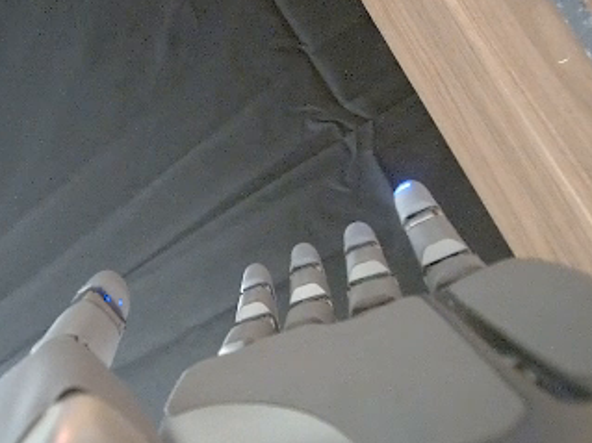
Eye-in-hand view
I want to know how far point column 141, row 303 is from the camera. In inches, please. Answer: approx. 20.2 inches
More than 8 inches between the camera and point column 247, row 247? Answer: yes
Camera distance of point column 390, row 154? In inches, please. Answer: approx. 19.5 inches
For this image, is point column 13, row 321 less than 29 inches away from the camera? Answer: yes
